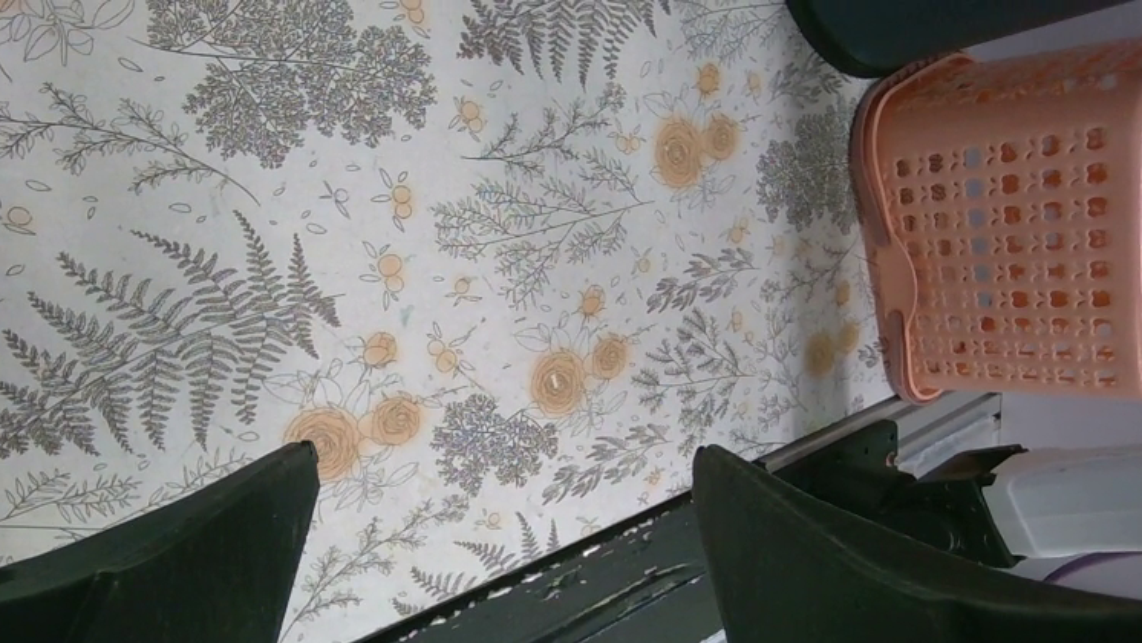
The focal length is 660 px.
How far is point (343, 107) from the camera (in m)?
0.319
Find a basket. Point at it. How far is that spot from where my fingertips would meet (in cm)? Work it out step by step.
Where the fingertips would meet: at (506, 457), depth: about 14.9 cm
Basket: at (1006, 152), depth: about 45.3 cm
Ahead = object depth - fingertip depth = 45.3 - 14.9 = 30.4 cm
Right of the fingertips: about 34.4 cm
Down from the fingertips: about -17.4 cm
Straight-line distance = sqrt(ahead^2 + right^2 + down^2) = sqrt(30.4^2 + 34.4^2 + (-17.4)^2) = 49.1 cm
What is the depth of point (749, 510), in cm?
11.6
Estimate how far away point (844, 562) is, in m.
0.083
